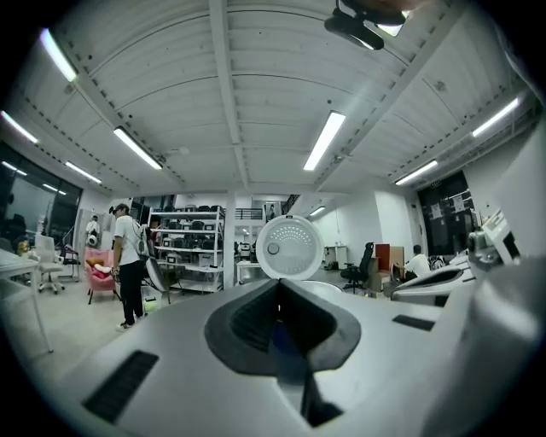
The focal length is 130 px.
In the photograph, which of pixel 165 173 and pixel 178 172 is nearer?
pixel 165 173

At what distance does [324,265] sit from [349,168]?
10.866 feet

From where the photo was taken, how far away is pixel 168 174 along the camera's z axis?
250.8 centimetres

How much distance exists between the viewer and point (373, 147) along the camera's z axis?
2.02 m

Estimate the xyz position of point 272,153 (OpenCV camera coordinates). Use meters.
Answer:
(-0.072, -1.264, 2.388)

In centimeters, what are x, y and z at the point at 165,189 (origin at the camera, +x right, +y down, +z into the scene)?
(-333.1, -82.7, 316.1)

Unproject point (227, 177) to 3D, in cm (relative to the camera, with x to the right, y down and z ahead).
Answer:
(-127.2, -104.8, 316.4)

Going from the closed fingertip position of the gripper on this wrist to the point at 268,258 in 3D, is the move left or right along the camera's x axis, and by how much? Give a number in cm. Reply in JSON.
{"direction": "left", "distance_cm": 3.8}

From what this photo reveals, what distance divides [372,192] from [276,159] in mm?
2644

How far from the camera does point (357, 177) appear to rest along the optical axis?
3172 millimetres

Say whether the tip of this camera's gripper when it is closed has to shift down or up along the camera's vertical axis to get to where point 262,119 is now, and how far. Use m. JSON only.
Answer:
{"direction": "up", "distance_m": 1.496}

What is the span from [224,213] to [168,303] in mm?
2323

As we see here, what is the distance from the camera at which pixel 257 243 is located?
1.566ft

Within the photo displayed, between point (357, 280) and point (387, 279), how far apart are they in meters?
0.69

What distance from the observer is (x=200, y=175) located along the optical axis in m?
2.96

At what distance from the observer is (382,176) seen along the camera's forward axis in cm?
298.6

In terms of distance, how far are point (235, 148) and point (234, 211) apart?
165.1cm

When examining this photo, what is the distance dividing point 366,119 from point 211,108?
230.1 centimetres

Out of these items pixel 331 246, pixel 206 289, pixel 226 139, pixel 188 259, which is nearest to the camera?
pixel 226 139

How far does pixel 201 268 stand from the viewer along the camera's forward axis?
7.425ft

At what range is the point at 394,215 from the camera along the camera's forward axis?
110.68 inches

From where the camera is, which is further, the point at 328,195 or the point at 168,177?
the point at 328,195

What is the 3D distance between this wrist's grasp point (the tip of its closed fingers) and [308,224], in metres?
0.43

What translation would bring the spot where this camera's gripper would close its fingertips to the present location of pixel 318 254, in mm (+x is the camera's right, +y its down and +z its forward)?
(160, 96, 378)

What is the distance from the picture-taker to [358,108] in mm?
1315

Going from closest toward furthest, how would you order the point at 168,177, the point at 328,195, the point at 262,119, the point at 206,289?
1. the point at 262,119
2. the point at 206,289
3. the point at 168,177
4. the point at 328,195

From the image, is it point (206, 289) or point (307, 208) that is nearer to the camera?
point (206, 289)
